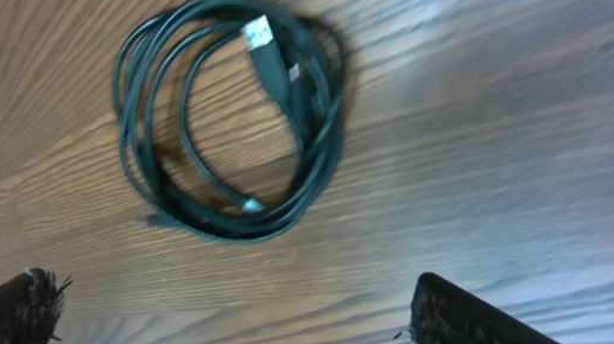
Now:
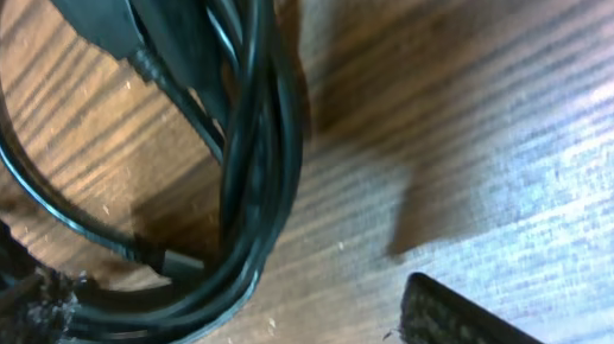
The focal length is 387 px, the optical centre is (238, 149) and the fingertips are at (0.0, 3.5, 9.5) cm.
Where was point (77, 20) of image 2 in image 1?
[262, 82]
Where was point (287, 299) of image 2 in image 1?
[305, 242]
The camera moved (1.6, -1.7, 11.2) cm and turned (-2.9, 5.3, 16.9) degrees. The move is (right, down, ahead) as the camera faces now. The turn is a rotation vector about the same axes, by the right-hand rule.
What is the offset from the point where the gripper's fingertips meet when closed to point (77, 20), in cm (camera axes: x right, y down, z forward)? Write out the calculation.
In image 1: (262, 82)
Lens distortion: small
With the camera's turn undone = (262, 82) rotated by (2.9, -5.3, -16.9) degrees = (203, 63)
Shift in x = 203 - 77 = 126 px
Pixels from centre = 203 - 238 = -35 px
Depth = (focal length * move right - pixels from centre * move ahead) / shift = (387 * 1.6 - (-35) * 11.2) / 126 = (619.2 - (-392)) / 126 = 1011.2 / 126 = 8.0 cm
Right of the camera = (x - centre x) * depth / focal length = (77 - 238) * 8.0 / 387 = -3.3 cm
Down from the camera = (y - centre y) * depth / focal length = (20 - 149) * 8.0 / 387 = -2.7 cm
From the fingertips = (right, down, depth) - fingertips = (-3.3, -2.7, 8.0) - (0.0, 3.5, 9.5) = (-3.3, -6.2, -1.5) cm
Between the fingers? no
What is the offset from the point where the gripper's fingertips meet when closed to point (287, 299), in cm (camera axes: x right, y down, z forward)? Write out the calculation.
In image 1: (305, 242)
Lens distortion: small
With the camera's turn undone = (305, 242) rotated by (2.9, -5.3, -16.9) degrees = (289, 203)
Shift in y = 203 - 299 = -96 px
Pixels from centre = 203 - 149 = 54 px
Depth = (focal length * move down - pixels from centre * move ahead) / shift = (387 * (-1.7) - 54 * 11.2) / (-96) = (-657.9 - 604.8) / (-96) = -1262.7 / (-96) = 13.2 cm
Right of the camera = (x - centre x) * depth / focal length = (287 - 238) * 13.2 / 387 = 1.7 cm
Down from the camera = (y - centre y) * depth / focal length = (299 - 149) * 13.2 / 387 = 5.1 cm
From the fingertips = (right, down, depth) - fingertips = (1.7, 5.1, 13.2) - (0.0, 3.5, 9.5) = (1.7, 1.6, 3.7) cm
Between the fingers? no
